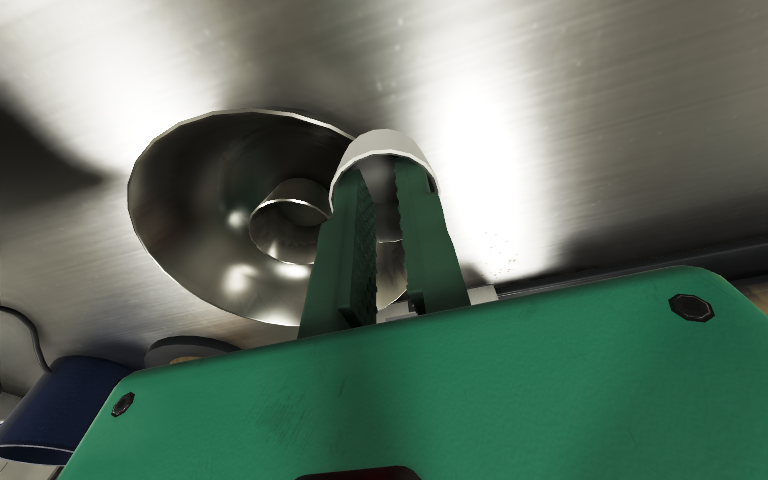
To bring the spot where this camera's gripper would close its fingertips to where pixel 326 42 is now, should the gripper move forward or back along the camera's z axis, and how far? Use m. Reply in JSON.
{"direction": "forward", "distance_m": 0.040}

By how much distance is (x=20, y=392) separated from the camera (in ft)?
1.666

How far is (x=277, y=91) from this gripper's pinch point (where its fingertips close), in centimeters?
11.3

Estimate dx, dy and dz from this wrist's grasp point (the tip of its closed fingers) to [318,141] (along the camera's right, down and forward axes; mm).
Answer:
(-49, -39, 79)

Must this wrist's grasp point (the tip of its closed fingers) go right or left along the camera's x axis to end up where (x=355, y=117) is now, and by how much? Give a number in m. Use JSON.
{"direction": "left", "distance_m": 0.020}

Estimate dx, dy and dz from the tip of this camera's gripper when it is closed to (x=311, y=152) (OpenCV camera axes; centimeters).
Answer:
(-5.6, -3.2, 8.4)

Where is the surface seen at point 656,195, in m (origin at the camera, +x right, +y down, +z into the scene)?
(0.249, -0.041, 0.267)

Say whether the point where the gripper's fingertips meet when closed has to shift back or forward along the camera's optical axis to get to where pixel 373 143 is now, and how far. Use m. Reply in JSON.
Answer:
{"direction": "back", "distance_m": 0.030}

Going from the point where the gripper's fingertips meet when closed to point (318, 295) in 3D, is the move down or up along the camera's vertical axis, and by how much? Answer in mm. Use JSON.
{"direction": "down", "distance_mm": 50}

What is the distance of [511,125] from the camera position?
0.721 ft

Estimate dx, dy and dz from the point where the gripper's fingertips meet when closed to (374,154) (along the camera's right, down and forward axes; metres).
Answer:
(-0.003, 0.005, -0.036)

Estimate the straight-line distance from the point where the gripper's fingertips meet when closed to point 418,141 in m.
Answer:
0.097

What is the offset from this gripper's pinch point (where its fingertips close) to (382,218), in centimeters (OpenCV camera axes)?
(0.0, 2.5, 0.1)

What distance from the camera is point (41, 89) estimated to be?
194 mm

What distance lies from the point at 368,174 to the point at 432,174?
3.8 cm

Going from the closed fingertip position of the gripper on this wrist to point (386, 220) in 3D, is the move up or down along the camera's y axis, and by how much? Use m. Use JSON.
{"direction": "down", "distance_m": 0.026}

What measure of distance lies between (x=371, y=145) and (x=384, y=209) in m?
0.043

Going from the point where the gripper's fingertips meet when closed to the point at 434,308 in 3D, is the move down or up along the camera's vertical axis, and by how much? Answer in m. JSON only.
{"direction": "down", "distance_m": 0.051}

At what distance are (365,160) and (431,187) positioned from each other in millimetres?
33

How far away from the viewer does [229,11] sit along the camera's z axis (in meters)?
0.170
